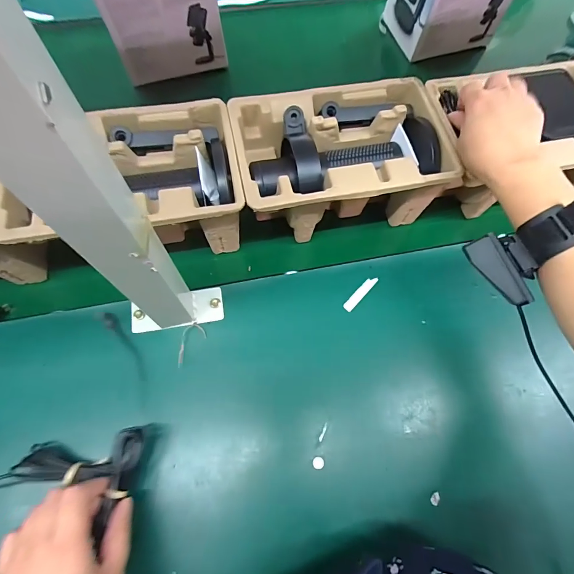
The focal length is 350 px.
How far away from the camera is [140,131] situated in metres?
0.374

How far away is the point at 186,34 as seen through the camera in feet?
1.600

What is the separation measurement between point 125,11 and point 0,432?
51.7cm

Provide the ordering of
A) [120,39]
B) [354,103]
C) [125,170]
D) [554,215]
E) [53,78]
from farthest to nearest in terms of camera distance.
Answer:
[120,39] > [354,103] > [125,170] > [554,215] > [53,78]

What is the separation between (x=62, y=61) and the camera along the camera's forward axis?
45.4cm

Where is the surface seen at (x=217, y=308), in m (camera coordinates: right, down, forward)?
(-0.079, 0.025, 0.394)

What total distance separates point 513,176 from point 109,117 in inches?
15.43

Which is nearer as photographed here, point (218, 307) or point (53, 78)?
point (53, 78)

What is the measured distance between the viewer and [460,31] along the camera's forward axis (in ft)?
1.801

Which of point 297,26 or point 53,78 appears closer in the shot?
point 53,78

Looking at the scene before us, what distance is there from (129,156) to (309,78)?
53.7 cm

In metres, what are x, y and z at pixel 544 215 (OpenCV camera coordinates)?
(0.208, -0.058, 0.280)

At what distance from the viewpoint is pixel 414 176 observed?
13.76 inches

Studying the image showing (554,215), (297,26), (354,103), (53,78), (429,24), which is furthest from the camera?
(297,26)

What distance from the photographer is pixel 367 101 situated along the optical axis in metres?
0.403

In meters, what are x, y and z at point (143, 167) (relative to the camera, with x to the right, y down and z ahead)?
(-0.152, -0.127, 0.370)

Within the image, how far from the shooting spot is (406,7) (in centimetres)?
54.6

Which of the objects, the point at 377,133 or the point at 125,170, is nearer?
the point at 125,170

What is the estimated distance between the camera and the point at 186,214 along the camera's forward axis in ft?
1.061

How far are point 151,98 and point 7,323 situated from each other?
1.361 feet

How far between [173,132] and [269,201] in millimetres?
152

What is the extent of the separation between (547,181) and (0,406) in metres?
0.561

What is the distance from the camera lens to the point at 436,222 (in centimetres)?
48.3
